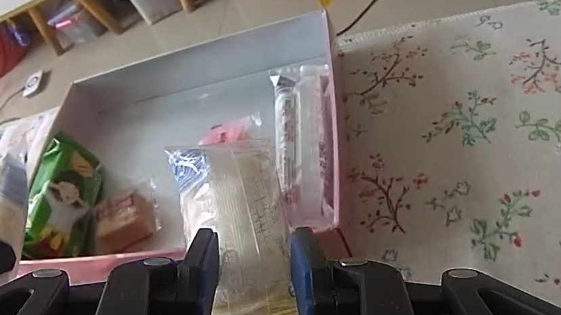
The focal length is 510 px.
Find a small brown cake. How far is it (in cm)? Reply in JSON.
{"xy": [126, 216], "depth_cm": 34.1}
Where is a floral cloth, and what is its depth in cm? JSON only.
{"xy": [557, 152], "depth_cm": 27.1}
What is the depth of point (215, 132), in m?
0.36
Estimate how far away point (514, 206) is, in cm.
26.1
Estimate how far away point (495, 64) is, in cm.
33.6
